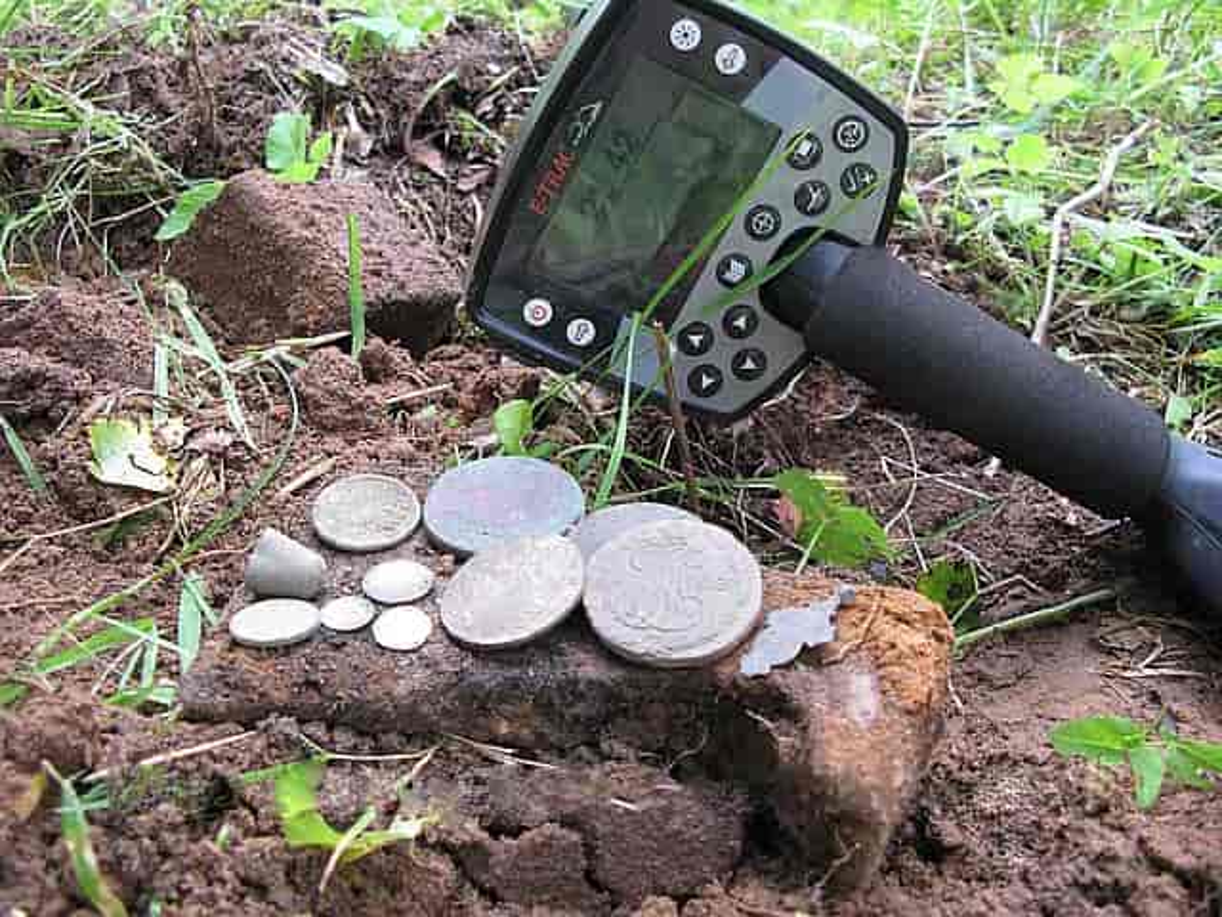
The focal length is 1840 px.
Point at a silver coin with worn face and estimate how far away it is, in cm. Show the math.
Location: (674, 595)
Endpoints: (585, 597), (762, 591)
Apparent size = √((762 − 585)² + (597 − 591)²) = 177 px
True size ≈ 4.1 cm
Depth = focal length × true size ÷ apparent size = 1840 × 4.1 ÷ 177 = 42.6 cm
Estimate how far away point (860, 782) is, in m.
0.40
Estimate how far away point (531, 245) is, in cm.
51.5
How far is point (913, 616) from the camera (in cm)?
42.4
